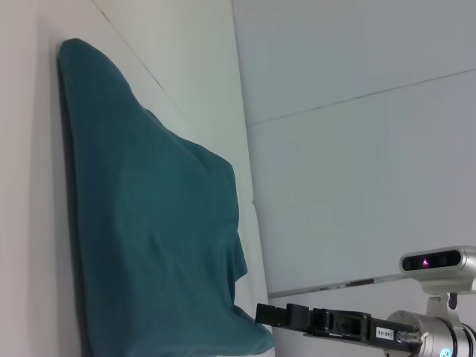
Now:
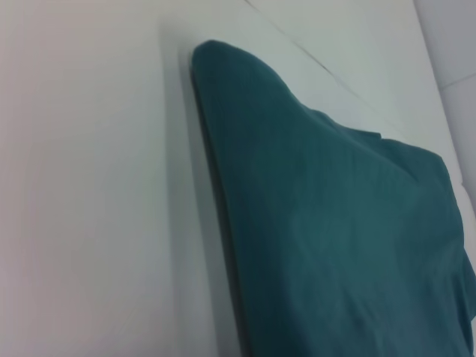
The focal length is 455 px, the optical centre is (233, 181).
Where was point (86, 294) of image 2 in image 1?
out of view
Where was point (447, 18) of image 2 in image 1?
[260, 71]
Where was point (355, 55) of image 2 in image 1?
[184, 81]
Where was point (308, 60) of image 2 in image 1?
[146, 74]
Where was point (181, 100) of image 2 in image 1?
[48, 76]
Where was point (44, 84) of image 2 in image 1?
out of view
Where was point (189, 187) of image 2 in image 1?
[47, 139]
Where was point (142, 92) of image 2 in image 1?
[20, 63]
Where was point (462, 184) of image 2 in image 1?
[252, 201]
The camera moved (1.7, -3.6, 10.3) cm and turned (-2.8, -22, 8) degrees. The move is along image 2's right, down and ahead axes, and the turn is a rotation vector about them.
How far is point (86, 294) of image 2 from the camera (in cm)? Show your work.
Same point in image 1: out of view, so can't triangulate
Estimated depth ≈ 16.3 cm
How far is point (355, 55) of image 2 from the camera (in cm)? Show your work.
Same point in image 1: (184, 81)
Lens distortion: small
Without the rotation = (184, 81) rotated by (2.8, 22, -8) degrees = (346, 50)
Disparity in x = 346 - 355 = -9 px, too small to triangulate
Estimated depth ≈ 50.5 cm
